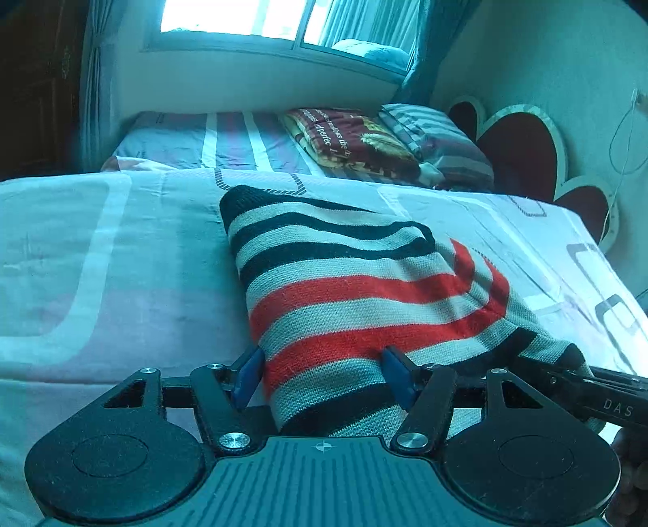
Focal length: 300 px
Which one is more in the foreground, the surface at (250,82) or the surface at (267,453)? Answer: surface at (267,453)
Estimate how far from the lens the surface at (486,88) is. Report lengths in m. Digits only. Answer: 1.5
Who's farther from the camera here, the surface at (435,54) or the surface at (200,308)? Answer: surface at (435,54)
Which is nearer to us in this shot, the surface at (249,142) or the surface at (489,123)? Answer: surface at (249,142)
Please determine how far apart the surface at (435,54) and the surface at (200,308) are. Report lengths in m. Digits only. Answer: 2.1
